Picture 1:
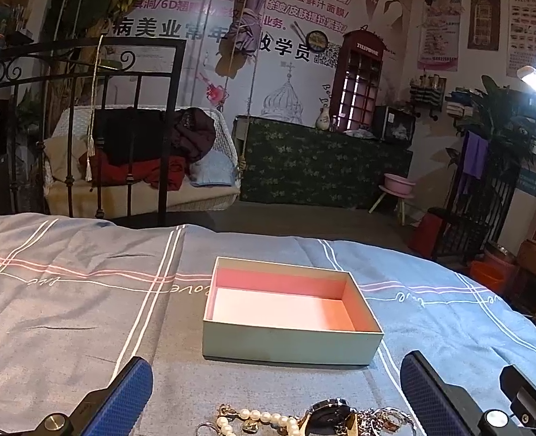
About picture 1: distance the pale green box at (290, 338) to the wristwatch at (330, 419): 9.8 centimetres
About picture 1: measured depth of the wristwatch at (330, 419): 22.6 centimetres
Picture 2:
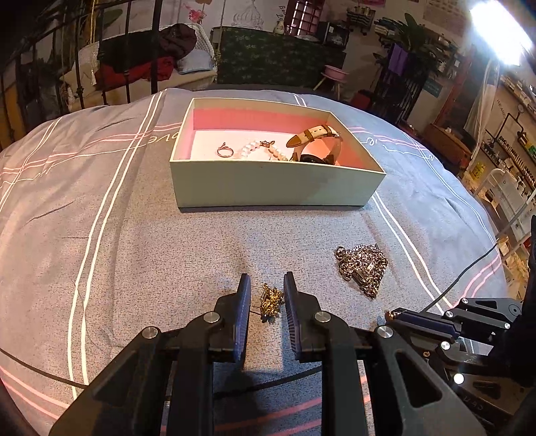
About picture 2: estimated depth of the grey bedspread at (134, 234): 14.4 centimetres
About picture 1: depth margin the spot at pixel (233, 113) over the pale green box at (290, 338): 253.0 centimetres
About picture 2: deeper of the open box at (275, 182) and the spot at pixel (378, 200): the spot at pixel (378, 200)
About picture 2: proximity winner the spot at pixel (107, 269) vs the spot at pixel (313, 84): the spot at pixel (107, 269)
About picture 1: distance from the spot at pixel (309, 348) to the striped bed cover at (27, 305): 38.5 centimetres
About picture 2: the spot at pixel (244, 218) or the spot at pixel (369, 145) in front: the spot at pixel (244, 218)
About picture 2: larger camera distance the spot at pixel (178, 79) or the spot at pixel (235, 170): the spot at pixel (178, 79)
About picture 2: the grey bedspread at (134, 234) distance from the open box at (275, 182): 12.6 centimetres
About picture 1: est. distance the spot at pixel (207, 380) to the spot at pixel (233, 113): 282.6 centimetres
